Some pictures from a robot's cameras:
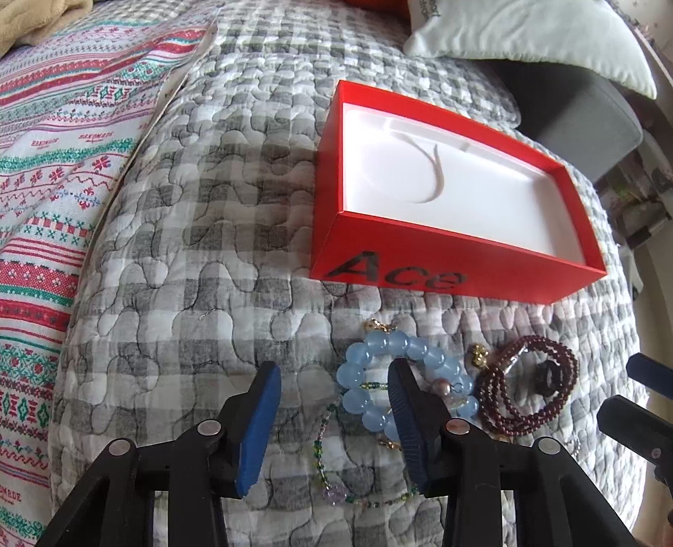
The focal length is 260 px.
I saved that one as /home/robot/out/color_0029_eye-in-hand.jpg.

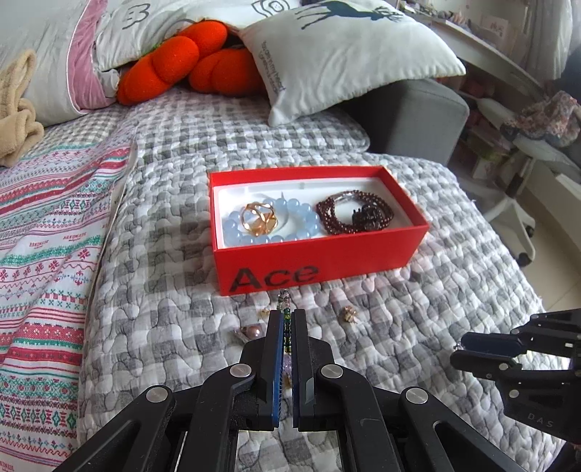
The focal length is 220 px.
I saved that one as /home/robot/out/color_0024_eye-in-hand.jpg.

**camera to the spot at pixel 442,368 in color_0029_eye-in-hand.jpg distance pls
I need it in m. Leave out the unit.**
0.153

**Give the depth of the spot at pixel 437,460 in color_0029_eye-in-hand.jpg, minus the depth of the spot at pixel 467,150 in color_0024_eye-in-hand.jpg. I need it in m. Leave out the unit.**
-1.147

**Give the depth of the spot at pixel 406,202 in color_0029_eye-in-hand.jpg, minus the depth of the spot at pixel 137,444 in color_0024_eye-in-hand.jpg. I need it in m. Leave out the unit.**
0.104

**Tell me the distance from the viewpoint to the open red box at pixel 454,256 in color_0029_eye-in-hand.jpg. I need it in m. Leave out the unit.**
0.132

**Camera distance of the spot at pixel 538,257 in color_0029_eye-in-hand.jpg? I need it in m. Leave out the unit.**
0.130

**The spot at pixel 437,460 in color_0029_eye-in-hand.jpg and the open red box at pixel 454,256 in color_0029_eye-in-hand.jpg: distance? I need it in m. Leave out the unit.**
0.090

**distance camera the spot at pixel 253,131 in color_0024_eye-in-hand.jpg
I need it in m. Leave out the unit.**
0.443

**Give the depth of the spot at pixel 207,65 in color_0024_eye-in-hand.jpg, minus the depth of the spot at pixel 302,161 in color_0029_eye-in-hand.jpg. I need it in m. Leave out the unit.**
0.361

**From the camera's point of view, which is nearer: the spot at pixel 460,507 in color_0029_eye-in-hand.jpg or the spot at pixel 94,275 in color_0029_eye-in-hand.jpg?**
spot at pixel 460,507 in color_0029_eye-in-hand.jpg

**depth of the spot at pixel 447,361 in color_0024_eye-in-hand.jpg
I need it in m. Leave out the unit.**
0.186

